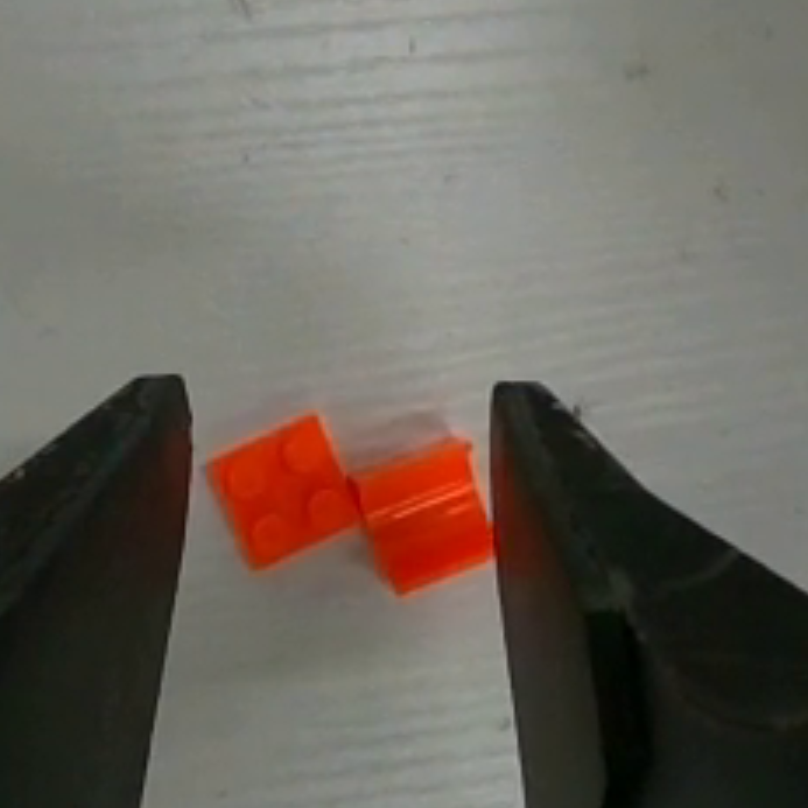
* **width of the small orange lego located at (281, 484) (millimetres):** 15
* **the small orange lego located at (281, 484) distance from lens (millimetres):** 180
